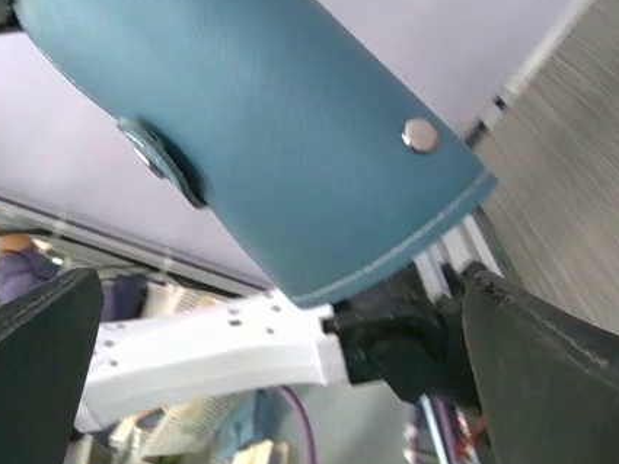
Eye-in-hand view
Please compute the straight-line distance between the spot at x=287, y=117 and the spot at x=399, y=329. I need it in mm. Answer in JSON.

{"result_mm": 315}

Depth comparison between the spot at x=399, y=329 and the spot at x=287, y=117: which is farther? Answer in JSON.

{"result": "spot at x=399, y=329"}

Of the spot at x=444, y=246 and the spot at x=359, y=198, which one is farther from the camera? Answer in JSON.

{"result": "spot at x=444, y=246"}

